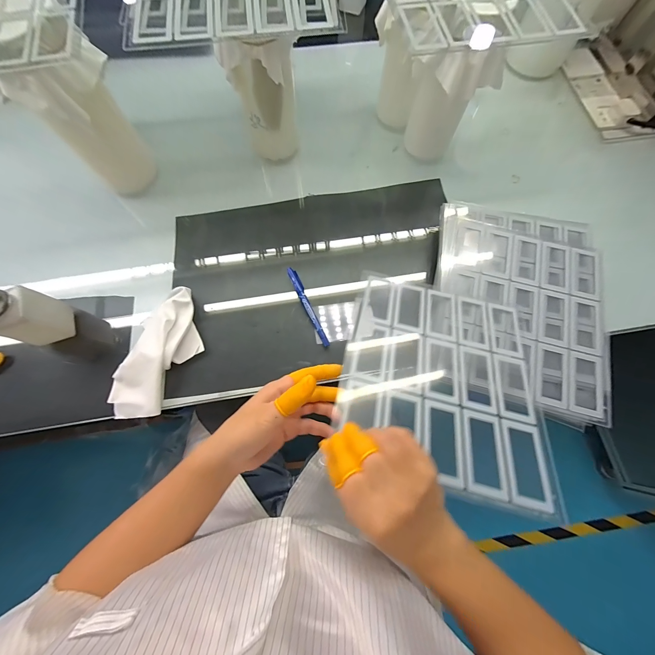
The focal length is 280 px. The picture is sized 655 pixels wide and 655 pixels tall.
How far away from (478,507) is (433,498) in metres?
1.179

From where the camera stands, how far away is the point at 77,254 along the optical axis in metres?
1.060

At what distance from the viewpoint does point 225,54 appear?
38.7 centimetres

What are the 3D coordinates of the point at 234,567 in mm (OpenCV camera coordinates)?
(-74, 192, 224)

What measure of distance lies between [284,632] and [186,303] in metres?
0.388

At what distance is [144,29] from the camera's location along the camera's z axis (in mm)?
304

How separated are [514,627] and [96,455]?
1.729m

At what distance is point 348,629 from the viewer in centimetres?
19.3

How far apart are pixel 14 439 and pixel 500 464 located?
1.607m

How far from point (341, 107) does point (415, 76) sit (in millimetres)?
522

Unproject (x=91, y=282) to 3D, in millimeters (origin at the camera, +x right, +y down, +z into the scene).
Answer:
(-875, -168, 1038)

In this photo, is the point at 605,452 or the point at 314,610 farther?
the point at 605,452

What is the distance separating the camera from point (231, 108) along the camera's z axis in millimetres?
575

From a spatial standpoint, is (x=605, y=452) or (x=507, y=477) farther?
(x=605, y=452)

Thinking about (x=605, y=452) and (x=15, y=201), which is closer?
(x=15, y=201)

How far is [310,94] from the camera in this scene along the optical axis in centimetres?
84.0

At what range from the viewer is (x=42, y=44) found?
12.56 inches

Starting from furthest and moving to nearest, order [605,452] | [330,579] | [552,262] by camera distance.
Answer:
[605,452]
[552,262]
[330,579]

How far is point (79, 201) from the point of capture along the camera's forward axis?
103.5 centimetres

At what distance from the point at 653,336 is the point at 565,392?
0.826 m

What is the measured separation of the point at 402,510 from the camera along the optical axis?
20.1 centimetres

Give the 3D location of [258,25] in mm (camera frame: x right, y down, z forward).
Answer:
(-75, -328, 304)

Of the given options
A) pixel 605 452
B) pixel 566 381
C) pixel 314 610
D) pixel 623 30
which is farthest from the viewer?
pixel 605 452
